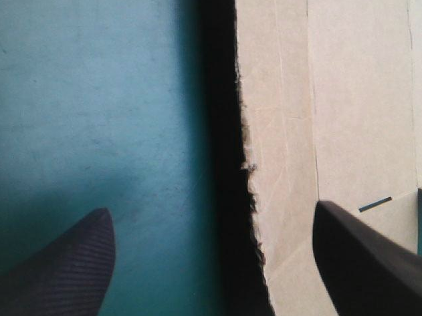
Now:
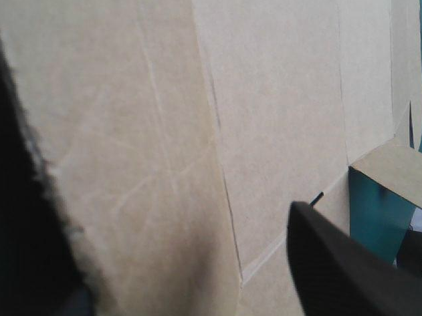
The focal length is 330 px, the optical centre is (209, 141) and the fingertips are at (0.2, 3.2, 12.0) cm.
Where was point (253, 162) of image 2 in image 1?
[336, 147]
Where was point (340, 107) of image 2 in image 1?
[411, 135]
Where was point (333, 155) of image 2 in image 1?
[403, 171]
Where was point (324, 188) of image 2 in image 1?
[392, 195]
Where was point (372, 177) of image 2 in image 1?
out of view
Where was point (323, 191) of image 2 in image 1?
[392, 196]
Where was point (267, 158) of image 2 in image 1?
[347, 149]
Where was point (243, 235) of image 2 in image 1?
[323, 194]
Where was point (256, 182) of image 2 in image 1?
[337, 162]
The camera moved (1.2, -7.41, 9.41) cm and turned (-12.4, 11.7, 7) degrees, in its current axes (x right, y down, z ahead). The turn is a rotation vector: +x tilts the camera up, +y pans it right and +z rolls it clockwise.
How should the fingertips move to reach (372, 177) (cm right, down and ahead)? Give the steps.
Match in image 1: out of view, so can't triangulate
Depth ≈ 29.9 cm
Right of the camera ≈ 14.6 cm
Down from the camera ≈ 3.2 cm
Offset = (right, down, depth) − fingertips = (14.6, 3.2, 29.9) − (0.2, 3.2, 12.0) = (14.4, 0.0, 17.9) cm
Between the fingers? no
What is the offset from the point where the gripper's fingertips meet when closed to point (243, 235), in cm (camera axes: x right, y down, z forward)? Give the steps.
Match in image 1: (323, 194)
Lens distortion: small
With the camera's turn undone = (323, 194) rotated by (12.4, -11.7, -7) degrees = (252, 112)
Parallax in y = 112 − 235 = -123 px
Pixels from centre = 112 − 141 = -29 px
Depth = (focal length × move down − pixels from centre × move ahead) / parallax = (330 × (-7.41) − (-29) × 9.41) / (-123) = (-2445.3 − (-272.89)) / (-123) = -2172.41 / (-123) = 17.7 cm
Right of the camera = (x − centre x) × depth / focal length = (243 − 209) × 17.7 / 330 = 1.8 cm
Down from the camera = (y − centre y) × depth / focal length = (235 − 141) × 17.7 / 330 = 5.0 cm
Offset = (right, down, depth) − fingertips = (1.8, 5.0, 17.7) − (0.2, 3.2, 12.0) = (1.6, 1.8, 5.7) cm
Between the fingers? no
